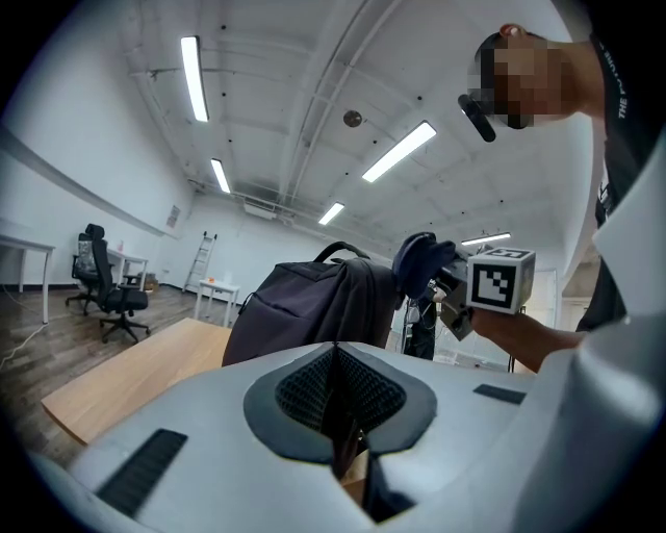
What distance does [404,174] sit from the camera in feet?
9.429

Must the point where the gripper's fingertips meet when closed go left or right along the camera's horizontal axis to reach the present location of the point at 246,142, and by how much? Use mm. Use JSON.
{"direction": "left", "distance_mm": 1729}

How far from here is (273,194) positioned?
4220 mm

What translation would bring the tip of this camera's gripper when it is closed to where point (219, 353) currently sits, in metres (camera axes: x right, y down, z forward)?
(-0.457, 0.286, 0.383)

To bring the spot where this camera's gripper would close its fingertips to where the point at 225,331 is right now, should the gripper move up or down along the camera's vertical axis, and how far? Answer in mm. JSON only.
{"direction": "down", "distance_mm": 293}

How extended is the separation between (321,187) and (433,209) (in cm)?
305.8

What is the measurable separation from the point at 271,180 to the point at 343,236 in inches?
108.18

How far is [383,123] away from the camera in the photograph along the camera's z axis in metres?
1.873

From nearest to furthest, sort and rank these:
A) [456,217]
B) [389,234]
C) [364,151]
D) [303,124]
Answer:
[303,124], [364,151], [456,217], [389,234]

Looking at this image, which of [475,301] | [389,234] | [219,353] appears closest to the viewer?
[475,301]

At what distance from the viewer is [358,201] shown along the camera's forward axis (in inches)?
163.15

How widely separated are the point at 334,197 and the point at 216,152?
10.179ft

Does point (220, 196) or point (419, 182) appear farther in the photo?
point (220, 196)

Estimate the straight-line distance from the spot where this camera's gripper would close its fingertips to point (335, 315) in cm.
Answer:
6.6

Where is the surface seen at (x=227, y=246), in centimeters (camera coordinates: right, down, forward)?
(-309.5, -60.5, 407.8)

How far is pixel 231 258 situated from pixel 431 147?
5.375 metres

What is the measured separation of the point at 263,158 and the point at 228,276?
8.508 ft

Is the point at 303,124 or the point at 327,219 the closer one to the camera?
the point at 303,124

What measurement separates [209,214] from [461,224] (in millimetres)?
7529

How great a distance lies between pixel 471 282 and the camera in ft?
0.550

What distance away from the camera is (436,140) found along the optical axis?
6.251 feet

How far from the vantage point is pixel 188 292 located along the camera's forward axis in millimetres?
3533

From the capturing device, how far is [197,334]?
1.835 feet

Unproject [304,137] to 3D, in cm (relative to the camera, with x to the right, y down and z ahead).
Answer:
(-52.0, -229.7, 232.4)

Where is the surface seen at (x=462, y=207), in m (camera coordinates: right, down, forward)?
(3.285, -1.514, 3.232)

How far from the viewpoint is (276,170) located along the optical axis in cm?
324.3

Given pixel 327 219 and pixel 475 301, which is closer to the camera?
pixel 475 301
